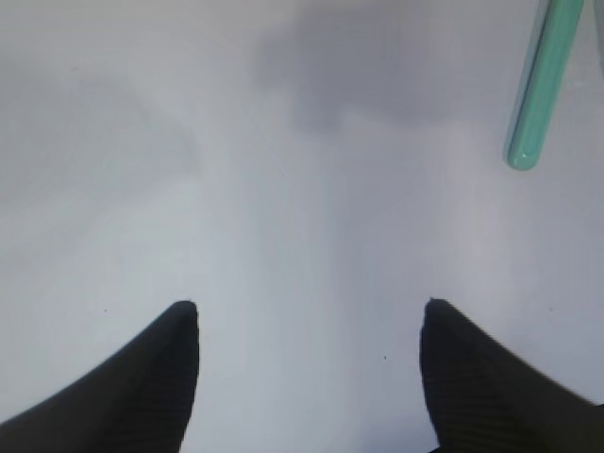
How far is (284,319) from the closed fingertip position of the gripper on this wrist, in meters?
0.149

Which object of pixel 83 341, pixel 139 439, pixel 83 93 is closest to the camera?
pixel 139 439

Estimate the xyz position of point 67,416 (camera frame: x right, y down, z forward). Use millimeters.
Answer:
(-35, 31, 70)

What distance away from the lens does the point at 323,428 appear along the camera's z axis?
0.280 m

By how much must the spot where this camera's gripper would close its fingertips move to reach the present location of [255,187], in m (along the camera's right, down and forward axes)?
(-0.028, -0.048, 0.132)

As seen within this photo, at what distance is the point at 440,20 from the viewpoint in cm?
24.7

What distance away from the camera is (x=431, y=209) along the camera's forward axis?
0.867 feet

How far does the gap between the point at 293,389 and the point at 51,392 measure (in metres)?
0.133

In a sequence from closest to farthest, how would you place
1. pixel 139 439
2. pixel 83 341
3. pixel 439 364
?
pixel 139 439
pixel 439 364
pixel 83 341

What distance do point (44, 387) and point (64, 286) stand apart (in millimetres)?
58

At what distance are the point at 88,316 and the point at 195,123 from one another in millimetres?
120

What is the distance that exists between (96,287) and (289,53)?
0.161 meters

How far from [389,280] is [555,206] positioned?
10.6 cm

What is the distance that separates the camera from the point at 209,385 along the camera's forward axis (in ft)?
0.876

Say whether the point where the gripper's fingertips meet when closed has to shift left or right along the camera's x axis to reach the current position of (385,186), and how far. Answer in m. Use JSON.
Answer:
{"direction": "right", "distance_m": 0.044}

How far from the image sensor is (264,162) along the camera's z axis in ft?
0.820

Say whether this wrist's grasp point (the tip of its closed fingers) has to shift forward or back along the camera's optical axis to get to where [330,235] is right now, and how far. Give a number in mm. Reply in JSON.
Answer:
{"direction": "forward", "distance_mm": 141}

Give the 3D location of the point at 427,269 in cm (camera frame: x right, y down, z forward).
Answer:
(7.2, 3.4, 27.0)

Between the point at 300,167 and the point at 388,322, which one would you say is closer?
the point at 300,167

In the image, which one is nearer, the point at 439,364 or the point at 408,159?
the point at 439,364

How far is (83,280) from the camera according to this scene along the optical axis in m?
0.250

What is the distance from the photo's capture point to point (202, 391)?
267mm

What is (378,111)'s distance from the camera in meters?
0.252

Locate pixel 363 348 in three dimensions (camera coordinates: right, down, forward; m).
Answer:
(0.036, 0.081, 0.274)

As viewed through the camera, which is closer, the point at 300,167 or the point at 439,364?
the point at 439,364

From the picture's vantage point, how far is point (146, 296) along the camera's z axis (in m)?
0.255

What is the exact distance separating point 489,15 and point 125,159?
0.206 m
